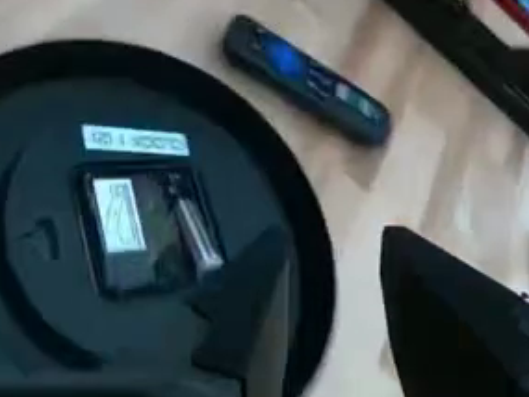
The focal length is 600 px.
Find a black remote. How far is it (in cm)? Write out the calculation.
Location: (257, 49)
Edge pixels: (227, 31), (387, 135)
Span in the image = √((387 − 227)² + (135 − 31)²) = 191 px
Real span ≈ 14.1 cm
Distance = focal length × real span ÷ span in the image = 600 × 14.1 ÷ 191 = 44.3 cm
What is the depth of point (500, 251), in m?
0.495
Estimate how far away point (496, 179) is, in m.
0.548
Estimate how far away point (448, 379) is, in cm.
7.5
